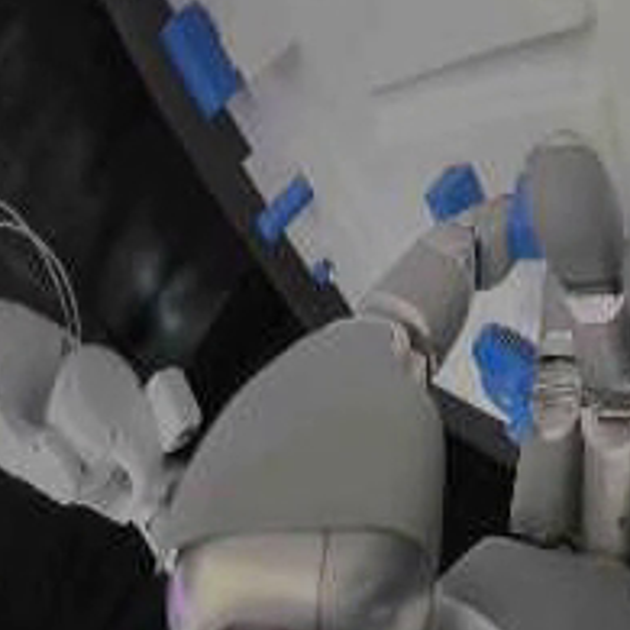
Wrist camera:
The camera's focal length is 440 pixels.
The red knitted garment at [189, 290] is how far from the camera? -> Can't see any red knitted garment.
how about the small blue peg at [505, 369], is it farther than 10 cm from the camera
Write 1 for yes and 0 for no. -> 1
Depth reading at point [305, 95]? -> 23.5 cm.
